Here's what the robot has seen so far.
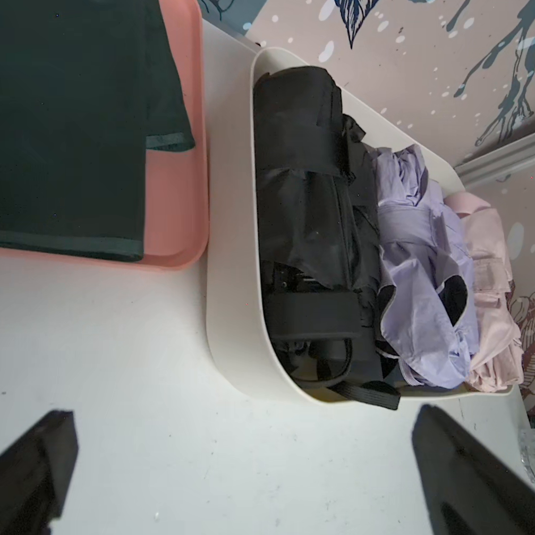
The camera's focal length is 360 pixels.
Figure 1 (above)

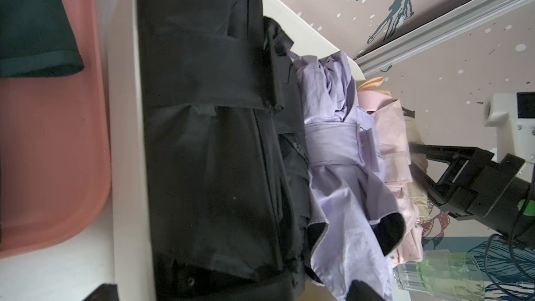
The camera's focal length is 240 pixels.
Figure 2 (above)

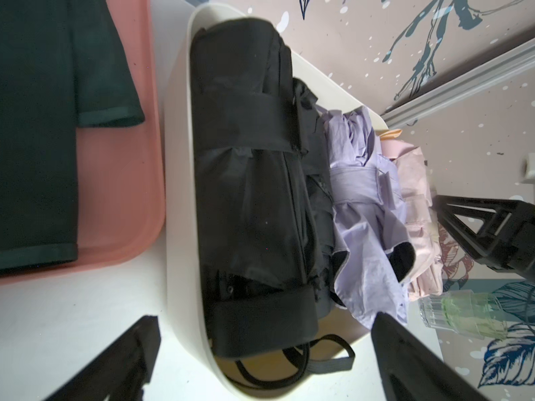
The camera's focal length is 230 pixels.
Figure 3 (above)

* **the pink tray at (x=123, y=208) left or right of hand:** left
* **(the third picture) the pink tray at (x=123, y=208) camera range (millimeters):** 158
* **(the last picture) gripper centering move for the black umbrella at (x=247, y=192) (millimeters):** 10 left; 37 up
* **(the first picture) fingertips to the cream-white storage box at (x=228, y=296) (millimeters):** 132
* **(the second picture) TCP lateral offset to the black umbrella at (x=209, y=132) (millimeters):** 10 left
